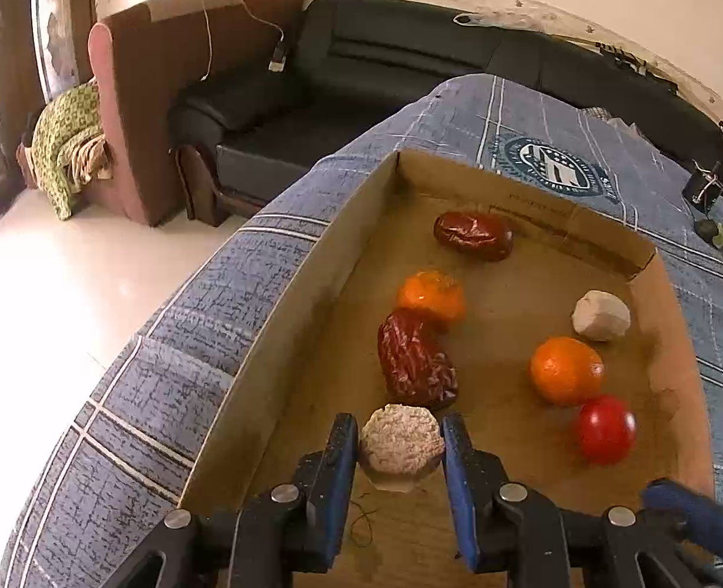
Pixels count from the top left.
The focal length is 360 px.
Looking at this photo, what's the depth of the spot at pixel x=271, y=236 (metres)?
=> 0.209
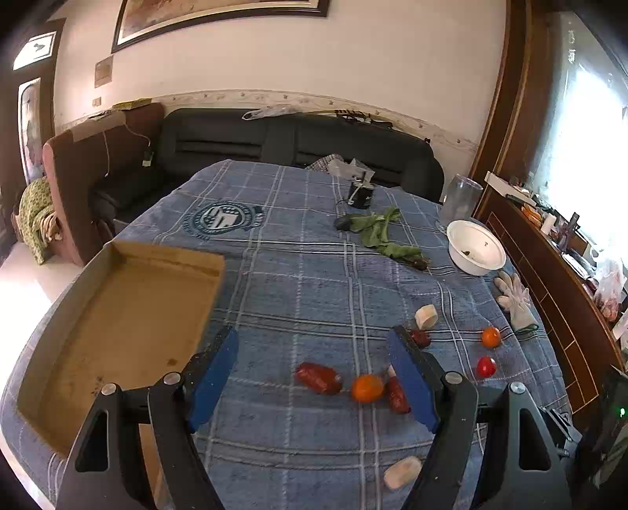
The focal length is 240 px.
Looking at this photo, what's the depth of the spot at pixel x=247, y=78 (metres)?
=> 1.198
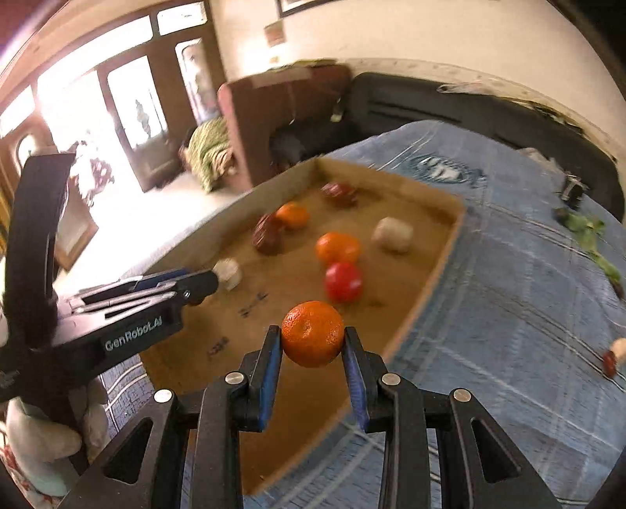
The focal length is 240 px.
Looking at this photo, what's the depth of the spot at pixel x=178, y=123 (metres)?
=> 2.319
